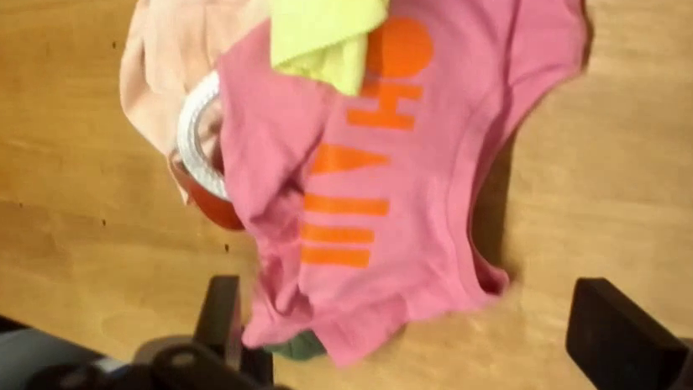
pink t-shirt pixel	column 427, row 184
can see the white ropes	N.
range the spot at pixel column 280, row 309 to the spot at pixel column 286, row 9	6.9 in.
